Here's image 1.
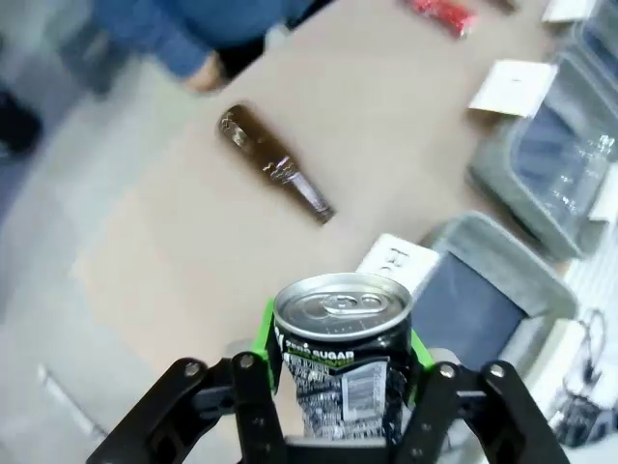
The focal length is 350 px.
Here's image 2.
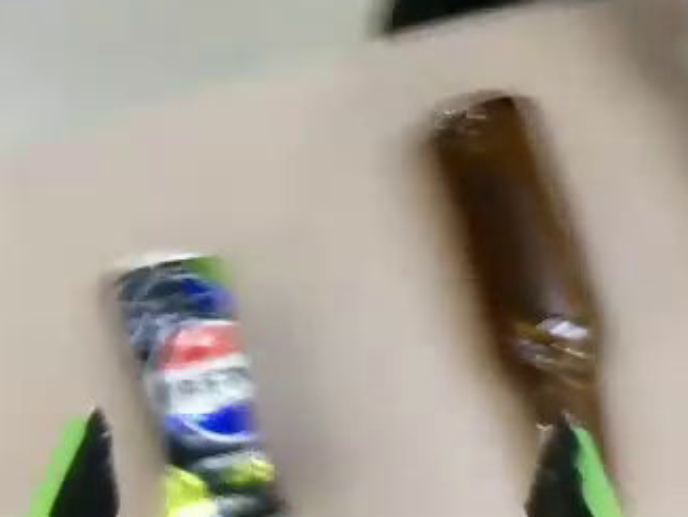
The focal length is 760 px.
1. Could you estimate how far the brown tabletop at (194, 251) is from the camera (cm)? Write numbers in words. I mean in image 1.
Forty-one centimetres.
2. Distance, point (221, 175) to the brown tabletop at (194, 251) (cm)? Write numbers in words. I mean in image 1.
Ten centimetres.
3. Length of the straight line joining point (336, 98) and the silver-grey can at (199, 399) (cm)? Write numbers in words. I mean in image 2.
Fifteen centimetres.
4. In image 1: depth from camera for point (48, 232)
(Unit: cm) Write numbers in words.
One hundred sixteen centimetres.
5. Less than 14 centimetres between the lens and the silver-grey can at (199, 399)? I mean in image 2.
No.
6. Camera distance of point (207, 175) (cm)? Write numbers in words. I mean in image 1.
Forty-two centimetres.
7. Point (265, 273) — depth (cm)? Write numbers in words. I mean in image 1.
Forty-one centimetres.
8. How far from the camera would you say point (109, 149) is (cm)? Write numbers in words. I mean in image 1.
One hundred twenty-one centimetres.
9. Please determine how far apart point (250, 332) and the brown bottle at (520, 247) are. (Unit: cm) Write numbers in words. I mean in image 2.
Eleven centimetres.
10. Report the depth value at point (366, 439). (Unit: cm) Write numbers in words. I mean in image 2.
Thirty centimetres.
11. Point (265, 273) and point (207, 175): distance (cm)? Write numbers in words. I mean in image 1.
Fourteen centimetres.
